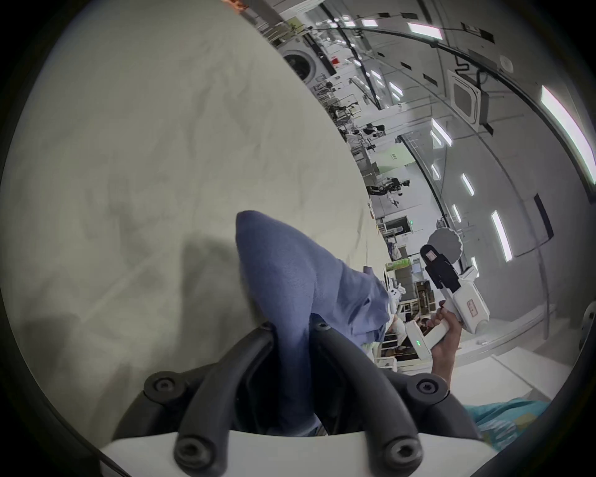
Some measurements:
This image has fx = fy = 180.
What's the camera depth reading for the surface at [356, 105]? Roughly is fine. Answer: Around 6.33 metres.
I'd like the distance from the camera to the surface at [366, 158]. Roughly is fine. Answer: Around 4.71 metres.
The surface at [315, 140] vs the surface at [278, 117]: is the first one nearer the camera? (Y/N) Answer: N.
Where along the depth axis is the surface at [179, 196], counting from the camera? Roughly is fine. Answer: Around 0.09 metres.
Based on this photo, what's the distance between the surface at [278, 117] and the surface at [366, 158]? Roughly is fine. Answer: Around 5.40 metres.
